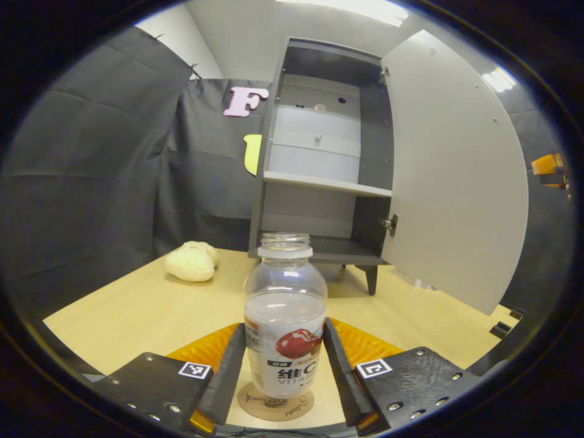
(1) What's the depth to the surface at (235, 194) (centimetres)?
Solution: 104.0cm.
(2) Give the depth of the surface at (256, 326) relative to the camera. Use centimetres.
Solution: 10.1cm.
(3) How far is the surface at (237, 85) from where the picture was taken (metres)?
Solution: 1.176m.
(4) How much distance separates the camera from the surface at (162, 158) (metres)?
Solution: 0.948m.
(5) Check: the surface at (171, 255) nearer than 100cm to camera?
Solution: Yes.
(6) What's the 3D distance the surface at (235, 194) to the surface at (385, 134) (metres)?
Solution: 0.821m.
